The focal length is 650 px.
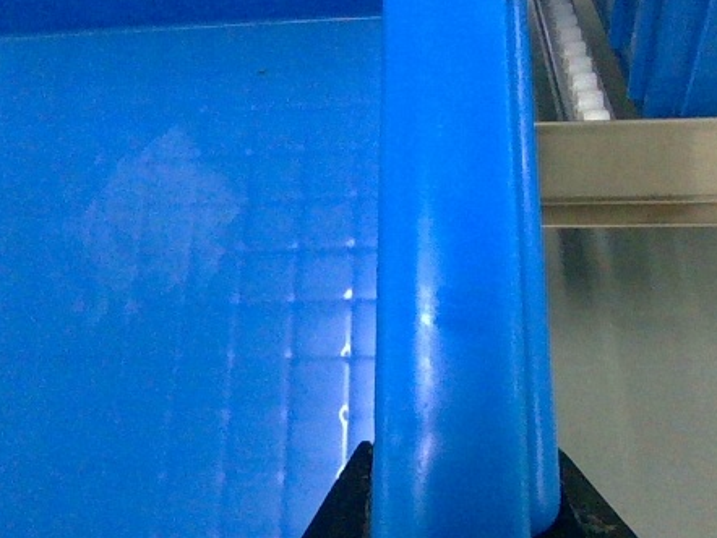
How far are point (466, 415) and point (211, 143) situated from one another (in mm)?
225

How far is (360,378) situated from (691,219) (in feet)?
1.529

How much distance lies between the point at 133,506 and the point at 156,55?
0.619ft

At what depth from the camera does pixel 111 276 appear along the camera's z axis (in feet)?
0.843

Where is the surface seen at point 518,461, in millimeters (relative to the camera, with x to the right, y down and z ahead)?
(17, 21, 67)

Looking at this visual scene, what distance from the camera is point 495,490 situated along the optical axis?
0.067m

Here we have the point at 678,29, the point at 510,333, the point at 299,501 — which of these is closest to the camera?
the point at 510,333

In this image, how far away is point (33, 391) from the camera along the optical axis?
0.241 m

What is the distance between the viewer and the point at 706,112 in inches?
20.55

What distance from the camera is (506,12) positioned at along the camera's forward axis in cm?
8.4

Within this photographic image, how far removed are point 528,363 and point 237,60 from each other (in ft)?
0.805

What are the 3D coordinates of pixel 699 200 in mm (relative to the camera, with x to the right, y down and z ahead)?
(300, -61, 560)

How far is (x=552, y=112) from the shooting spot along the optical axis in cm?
64.7

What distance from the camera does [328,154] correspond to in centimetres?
26.4

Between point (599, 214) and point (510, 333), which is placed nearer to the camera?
point (510, 333)

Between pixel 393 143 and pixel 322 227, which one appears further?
pixel 322 227

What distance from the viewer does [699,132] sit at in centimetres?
52.6

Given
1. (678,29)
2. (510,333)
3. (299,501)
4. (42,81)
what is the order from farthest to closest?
(678,29) → (42,81) → (299,501) → (510,333)

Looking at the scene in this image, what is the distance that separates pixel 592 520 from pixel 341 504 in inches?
1.15

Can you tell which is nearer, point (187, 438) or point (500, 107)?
point (500, 107)

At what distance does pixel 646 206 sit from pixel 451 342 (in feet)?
1.855

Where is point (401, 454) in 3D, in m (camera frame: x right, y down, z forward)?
(0.005, 0.020, 0.068)

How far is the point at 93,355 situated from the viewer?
24.4 centimetres
